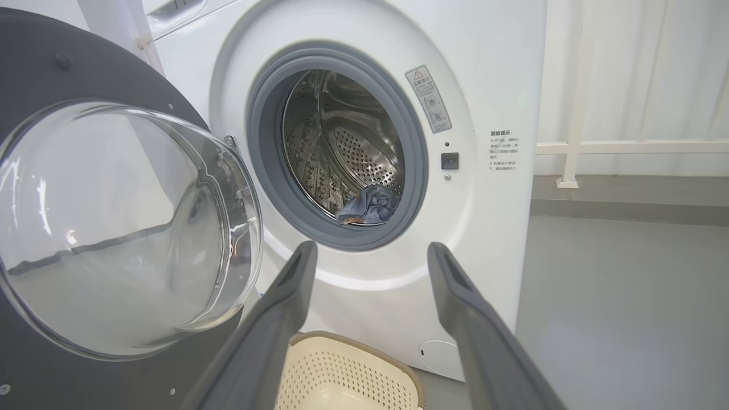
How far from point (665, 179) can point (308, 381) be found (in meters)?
1.356

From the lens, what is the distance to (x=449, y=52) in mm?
289

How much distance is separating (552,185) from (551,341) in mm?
634

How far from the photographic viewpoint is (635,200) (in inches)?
35.48

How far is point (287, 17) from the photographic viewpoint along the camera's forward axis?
1.153 feet

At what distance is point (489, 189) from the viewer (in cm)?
33.0

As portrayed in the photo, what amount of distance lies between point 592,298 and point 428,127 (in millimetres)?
639

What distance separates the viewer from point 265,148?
19.37 inches

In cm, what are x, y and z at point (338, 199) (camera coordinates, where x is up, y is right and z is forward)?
(1.2, -6.1, 76.0)

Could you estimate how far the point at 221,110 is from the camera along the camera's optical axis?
0.470 metres

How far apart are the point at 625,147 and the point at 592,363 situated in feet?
2.618

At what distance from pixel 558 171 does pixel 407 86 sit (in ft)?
3.174

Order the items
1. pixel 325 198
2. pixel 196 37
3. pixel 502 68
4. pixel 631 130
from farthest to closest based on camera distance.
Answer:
pixel 631 130
pixel 325 198
pixel 196 37
pixel 502 68

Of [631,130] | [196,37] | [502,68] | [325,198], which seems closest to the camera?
[502,68]

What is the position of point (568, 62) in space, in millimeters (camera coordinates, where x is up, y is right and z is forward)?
(456, 672, 876)

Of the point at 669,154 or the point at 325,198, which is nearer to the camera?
the point at 325,198

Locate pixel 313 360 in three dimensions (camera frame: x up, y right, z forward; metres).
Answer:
(-0.300, -0.091, 0.530)

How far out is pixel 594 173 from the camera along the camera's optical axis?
3.422 ft

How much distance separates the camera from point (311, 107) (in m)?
0.695

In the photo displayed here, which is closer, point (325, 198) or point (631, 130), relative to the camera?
point (325, 198)

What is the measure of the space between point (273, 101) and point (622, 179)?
1259 millimetres

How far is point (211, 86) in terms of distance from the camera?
1.432 feet

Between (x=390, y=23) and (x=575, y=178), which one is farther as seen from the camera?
(x=575, y=178)
